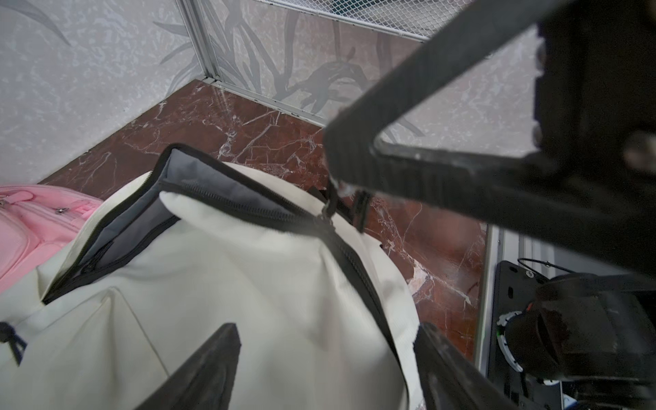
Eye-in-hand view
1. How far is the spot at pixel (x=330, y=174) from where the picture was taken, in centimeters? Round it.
7cm
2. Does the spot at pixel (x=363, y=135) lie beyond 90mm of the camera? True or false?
False
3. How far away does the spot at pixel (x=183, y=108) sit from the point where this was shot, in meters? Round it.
0.51m
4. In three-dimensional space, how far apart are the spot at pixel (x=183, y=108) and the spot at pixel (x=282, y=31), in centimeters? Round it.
27cm
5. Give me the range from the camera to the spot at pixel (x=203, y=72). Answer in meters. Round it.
0.62m
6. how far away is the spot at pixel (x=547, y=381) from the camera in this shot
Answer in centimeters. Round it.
25cm
